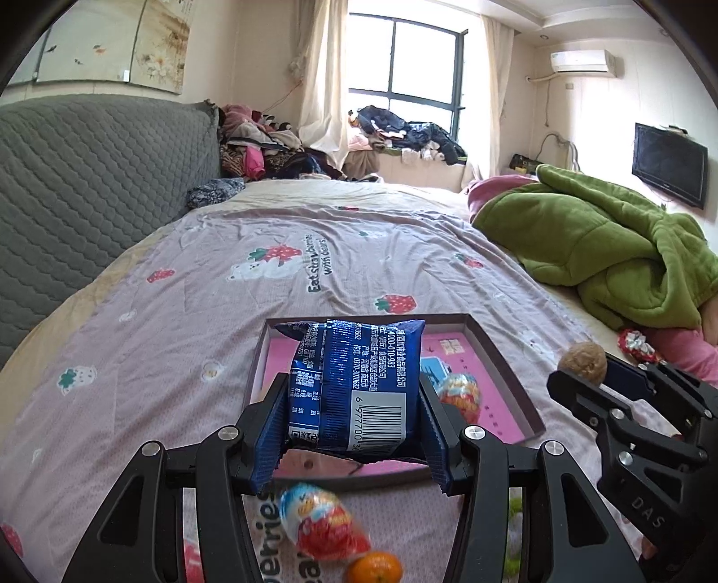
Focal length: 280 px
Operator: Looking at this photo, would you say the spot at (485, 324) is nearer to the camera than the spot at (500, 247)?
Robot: Yep.
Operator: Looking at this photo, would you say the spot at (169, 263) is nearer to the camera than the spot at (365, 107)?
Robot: Yep.
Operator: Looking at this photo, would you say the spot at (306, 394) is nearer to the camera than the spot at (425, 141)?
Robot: Yep.
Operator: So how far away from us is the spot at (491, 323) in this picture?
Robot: 16.9 in.
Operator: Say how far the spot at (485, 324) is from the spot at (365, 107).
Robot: 119.0 in.
